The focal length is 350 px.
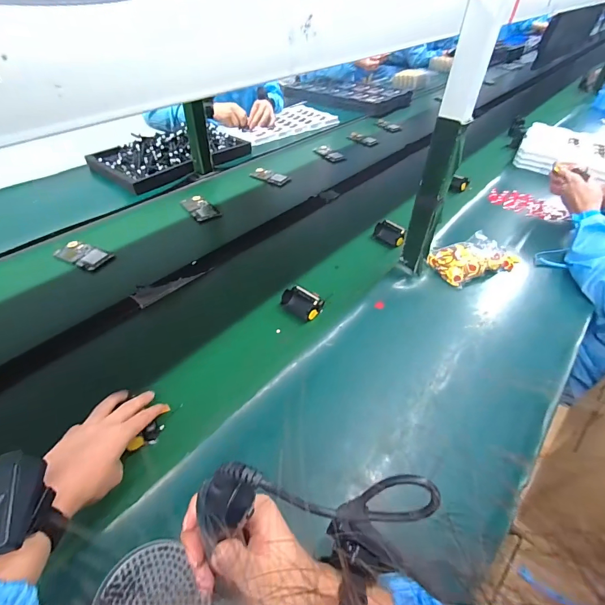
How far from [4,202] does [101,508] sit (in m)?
1.20

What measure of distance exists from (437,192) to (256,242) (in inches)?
16.64

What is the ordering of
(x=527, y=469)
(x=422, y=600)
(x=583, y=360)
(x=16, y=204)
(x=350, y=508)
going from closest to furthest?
1. (x=350, y=508)
2. (x=422, y=600)
3. (x=527, y=469)
4. (x=583, y=360)
5. (x=16, y=204)

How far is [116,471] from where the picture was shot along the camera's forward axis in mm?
396

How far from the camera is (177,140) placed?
1.02 m

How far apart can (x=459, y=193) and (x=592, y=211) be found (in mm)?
335

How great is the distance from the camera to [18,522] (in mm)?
271

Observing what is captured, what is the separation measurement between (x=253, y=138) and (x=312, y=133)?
0.24 m

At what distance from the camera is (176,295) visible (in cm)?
70.4

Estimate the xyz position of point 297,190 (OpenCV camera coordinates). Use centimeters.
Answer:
(-1.5, -35.2, 109.8)

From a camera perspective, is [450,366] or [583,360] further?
[583,360]

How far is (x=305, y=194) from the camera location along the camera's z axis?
1101mm

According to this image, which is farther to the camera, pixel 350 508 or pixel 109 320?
pixel 109 320

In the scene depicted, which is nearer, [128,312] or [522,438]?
[522,438]

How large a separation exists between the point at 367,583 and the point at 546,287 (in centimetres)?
67.0

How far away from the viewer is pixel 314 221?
3.041 feet

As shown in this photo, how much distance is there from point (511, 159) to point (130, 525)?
4.669 ft

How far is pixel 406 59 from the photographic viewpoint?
2.23 m

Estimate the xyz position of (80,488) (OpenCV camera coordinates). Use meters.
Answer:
(-0.220, 0.184, 0.345)

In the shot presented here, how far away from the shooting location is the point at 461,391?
1.813ft

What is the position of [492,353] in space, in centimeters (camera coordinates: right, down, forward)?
(33.5, 8.9, 61.6)

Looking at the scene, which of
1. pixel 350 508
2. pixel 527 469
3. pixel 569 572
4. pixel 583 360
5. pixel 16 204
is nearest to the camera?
pixel 350 508

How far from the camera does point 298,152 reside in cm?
120.6
